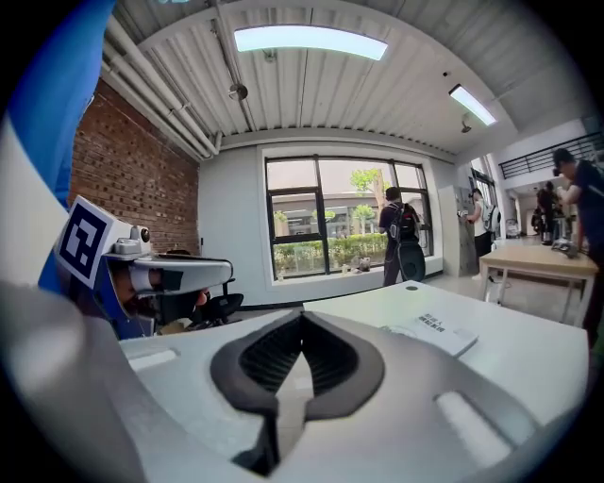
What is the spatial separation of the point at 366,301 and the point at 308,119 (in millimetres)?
2603

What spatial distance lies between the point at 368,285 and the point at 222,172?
10.589 feet

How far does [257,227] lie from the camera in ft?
7.055

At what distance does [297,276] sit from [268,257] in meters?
0.678

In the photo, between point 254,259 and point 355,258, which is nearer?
point 254,259

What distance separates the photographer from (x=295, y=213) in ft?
8.205

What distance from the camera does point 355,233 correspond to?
2.638 metres

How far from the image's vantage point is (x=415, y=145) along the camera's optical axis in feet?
7.441

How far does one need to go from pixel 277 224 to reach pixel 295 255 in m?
0.641

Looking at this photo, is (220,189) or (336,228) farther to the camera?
(336,228)

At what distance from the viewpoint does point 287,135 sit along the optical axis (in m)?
2.048

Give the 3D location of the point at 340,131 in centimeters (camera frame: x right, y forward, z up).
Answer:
(64.1, 212.2, 193.4)

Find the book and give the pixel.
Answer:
[436,333]

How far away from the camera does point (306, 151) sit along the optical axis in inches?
92.60

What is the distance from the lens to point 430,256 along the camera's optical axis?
275.4cm

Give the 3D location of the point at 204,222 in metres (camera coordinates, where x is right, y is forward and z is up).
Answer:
(-1.643, 2.049, 0.298)

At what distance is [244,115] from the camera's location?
161.7cm
